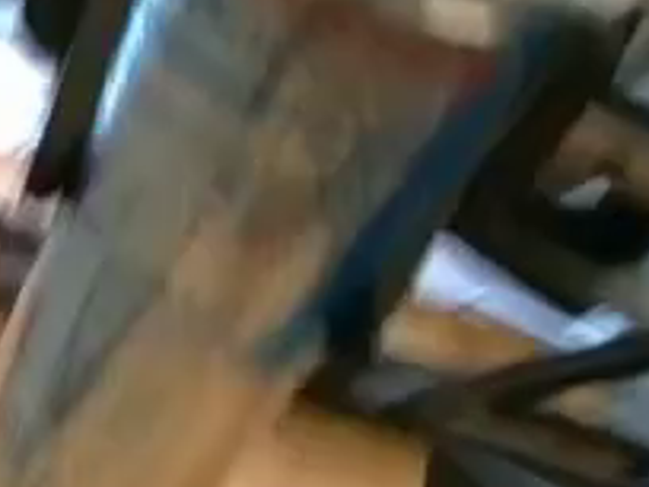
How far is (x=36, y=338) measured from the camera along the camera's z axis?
0.165 meters

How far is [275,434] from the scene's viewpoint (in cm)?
66.1

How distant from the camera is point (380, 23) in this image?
123 mm

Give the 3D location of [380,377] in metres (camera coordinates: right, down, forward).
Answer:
(0.034, 0.091, 0.720)

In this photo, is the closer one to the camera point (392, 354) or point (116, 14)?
point (116, 14)

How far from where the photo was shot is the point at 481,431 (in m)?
0.752

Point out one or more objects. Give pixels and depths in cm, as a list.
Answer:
- can (272, 141): 13.2 cm

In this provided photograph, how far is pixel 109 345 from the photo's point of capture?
15.6 cm

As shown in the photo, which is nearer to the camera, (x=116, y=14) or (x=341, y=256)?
(x=341, y=256)

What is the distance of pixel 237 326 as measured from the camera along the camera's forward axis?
15.2 centimetres

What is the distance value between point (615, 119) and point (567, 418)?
61.6 centimetres

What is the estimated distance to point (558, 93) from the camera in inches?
8.47

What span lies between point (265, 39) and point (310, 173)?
0.019 meters

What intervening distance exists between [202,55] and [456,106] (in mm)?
31

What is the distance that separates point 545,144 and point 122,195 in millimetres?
109

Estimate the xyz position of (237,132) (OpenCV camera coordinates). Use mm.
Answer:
(-11, -14, 132)

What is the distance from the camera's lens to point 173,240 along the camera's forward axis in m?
0.142

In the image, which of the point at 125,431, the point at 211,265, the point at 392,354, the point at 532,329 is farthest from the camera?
the point at 532,329
